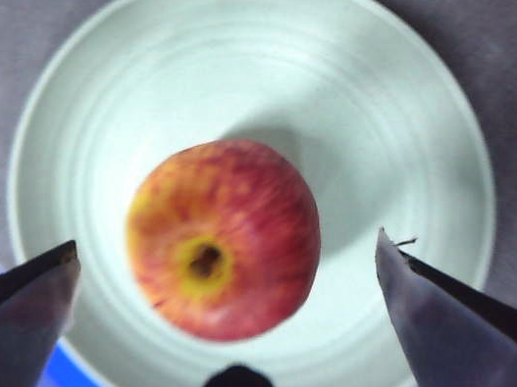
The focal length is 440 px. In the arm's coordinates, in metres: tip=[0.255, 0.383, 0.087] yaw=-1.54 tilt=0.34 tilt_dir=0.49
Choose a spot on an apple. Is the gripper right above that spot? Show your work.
Apple: pixel (221, 252)
Where the gripper would land: (231, 253)
Offset right in the picture: about -0.004 m
Offset up in the picture: about 0.000 m
Picture right, in the arm's axes = (cos(yaw), sin(yaw)) = (cos(-1.54), sin(-1.54)) = (0.031, -1.000)
Picture up, in the arm's axes = (-sin(yaw), cos(yaw)) = (1.000, 0.031)
Move = offset right * picture right + offset up * picture up = -0.004 * (0.031, -1.000) + 0.000 * (1.000, 0.031) = (0.000, 0.004) m
Goal = tip + move = (0.255, 0.383) + (0.000, 0.004) = (0.255, 0.387) m
Distance to move = sqrt(0.000^2 + 0.004^2) = 0.004 m
Lined up (within 0.02 m)? 0.004 < 0.02, so yes
